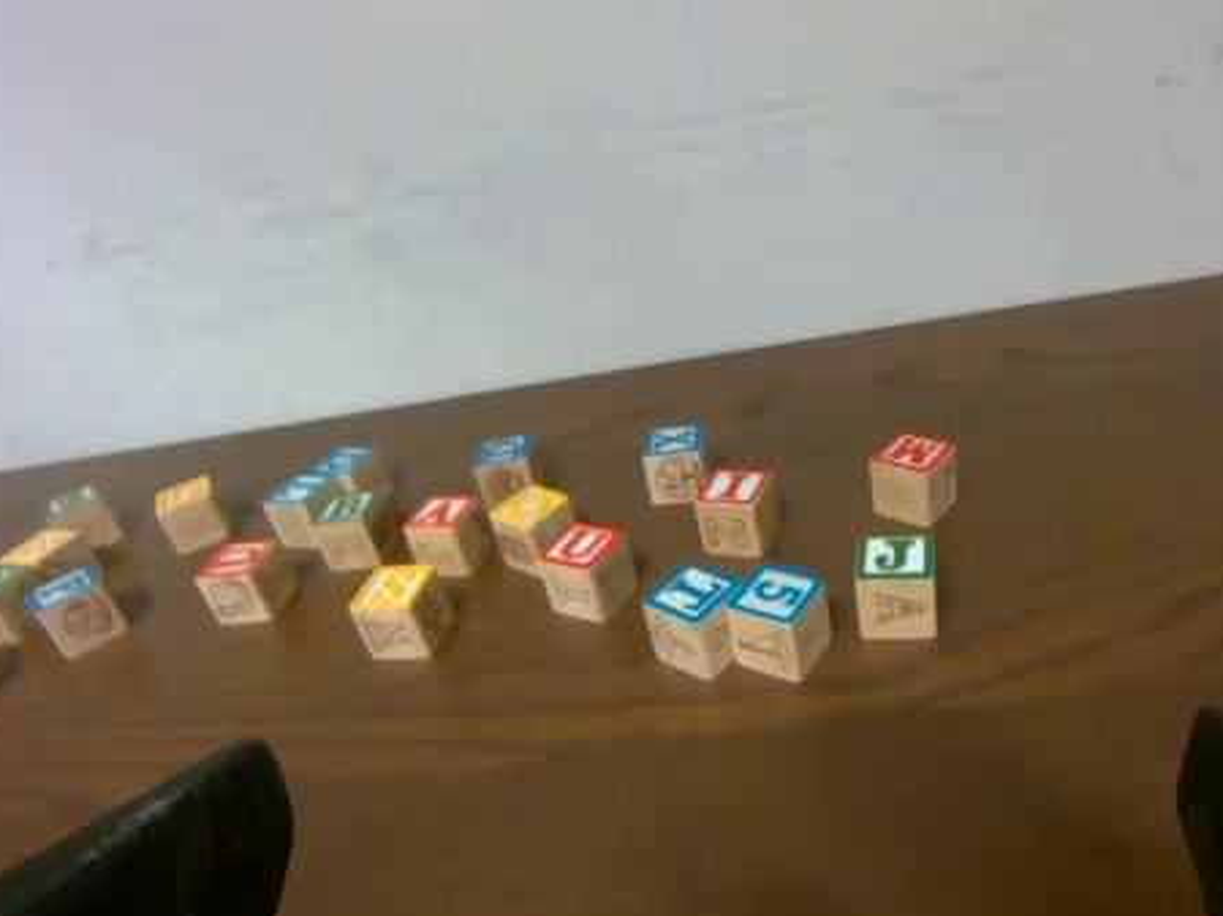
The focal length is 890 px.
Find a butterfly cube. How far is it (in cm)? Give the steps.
Location: (686, 602)
Opposite edges: (685, 671), (693, 563)
Span in pixels = √((693 - 685)² + (671 - 563)²) = 108 px
Physical span ≈ 4.3 cm
Depth = focal length · physical span / span in pixels = 890 · 4.3 / 108 = 35.4 cm
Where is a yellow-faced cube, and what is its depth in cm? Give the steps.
Location: (403, 612)
Opposite edges: (383, 566), (419, 657)
Span in pixels = √((419 - 383)² + (657 - 566)²) = 98 px
Physical span ≈ 4.4 cm
Depth = focal length · physical span / span in pixels = 890 · 4.4 / 98 = 40.0 cm
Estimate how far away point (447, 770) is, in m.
0.331
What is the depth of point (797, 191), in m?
0.567
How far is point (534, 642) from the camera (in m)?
0.387
